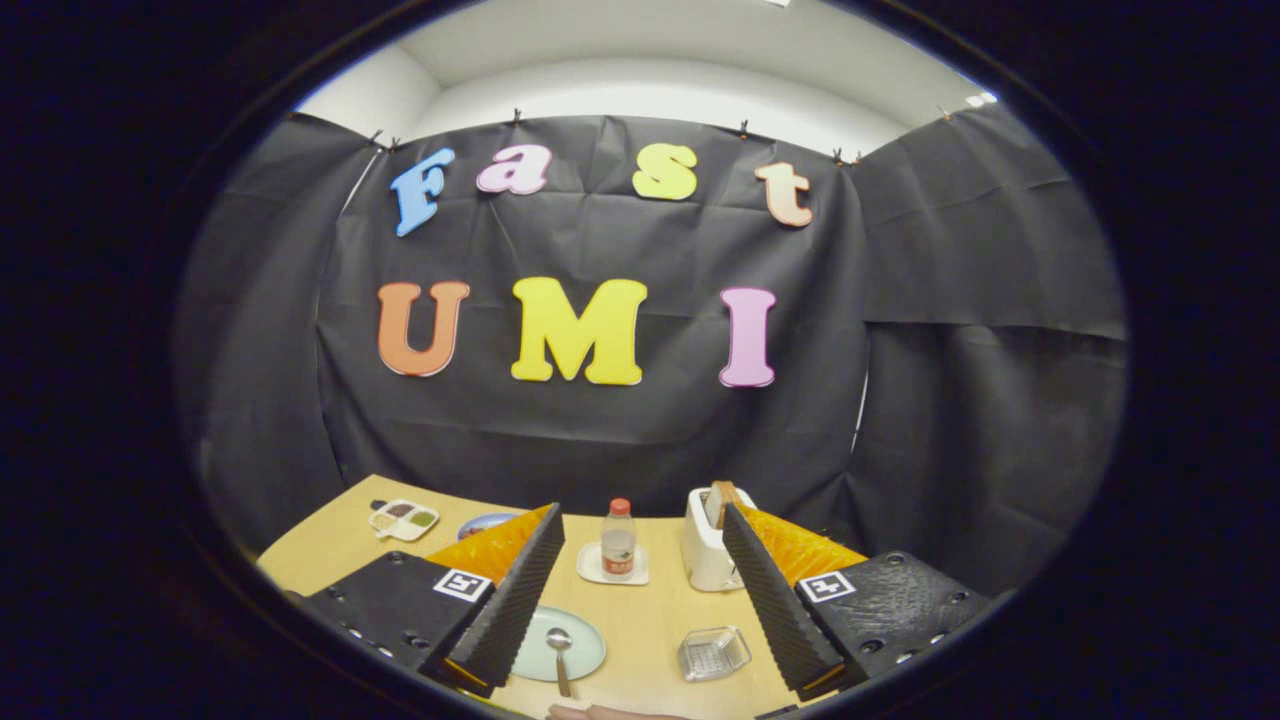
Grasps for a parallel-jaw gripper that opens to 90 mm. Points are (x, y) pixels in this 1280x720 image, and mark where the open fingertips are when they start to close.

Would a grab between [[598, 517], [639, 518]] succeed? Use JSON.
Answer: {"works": true}

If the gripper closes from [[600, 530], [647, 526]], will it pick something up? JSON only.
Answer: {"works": false, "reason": "misses"}

